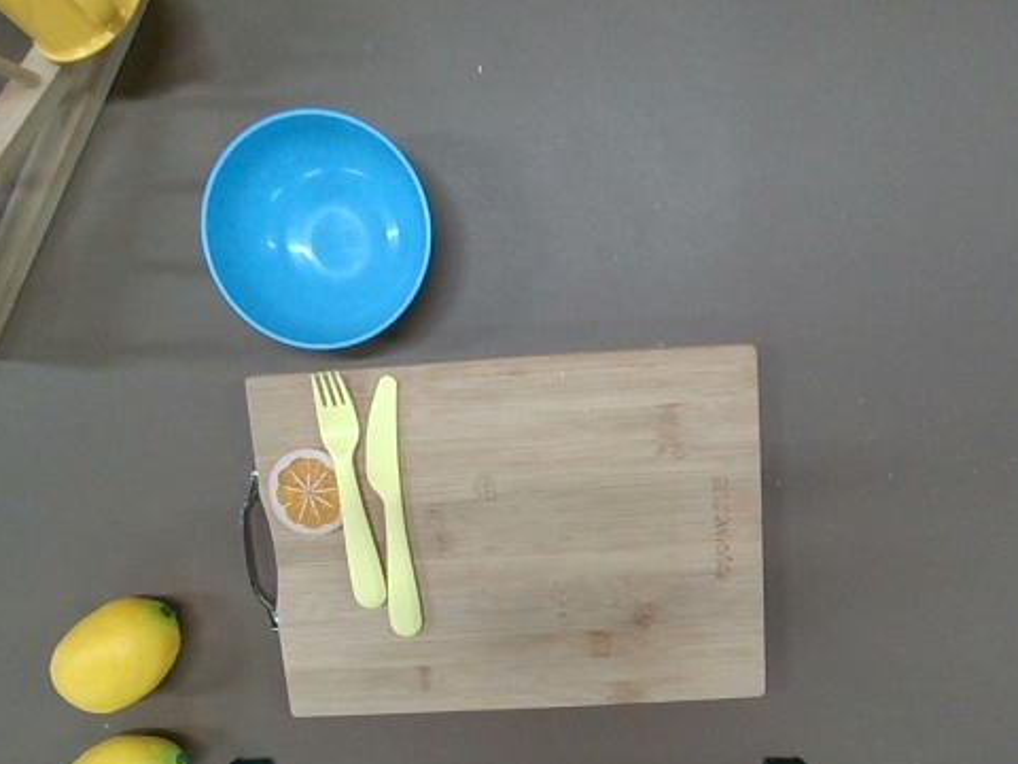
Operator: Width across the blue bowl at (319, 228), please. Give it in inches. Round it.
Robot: 5
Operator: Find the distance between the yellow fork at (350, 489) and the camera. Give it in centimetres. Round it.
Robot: 53
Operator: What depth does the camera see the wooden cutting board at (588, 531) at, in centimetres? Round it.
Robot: 54
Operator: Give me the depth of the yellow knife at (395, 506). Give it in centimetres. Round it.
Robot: 54
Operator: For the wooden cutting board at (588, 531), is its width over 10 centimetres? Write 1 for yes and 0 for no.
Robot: 1
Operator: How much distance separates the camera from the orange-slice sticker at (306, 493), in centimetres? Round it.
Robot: 54
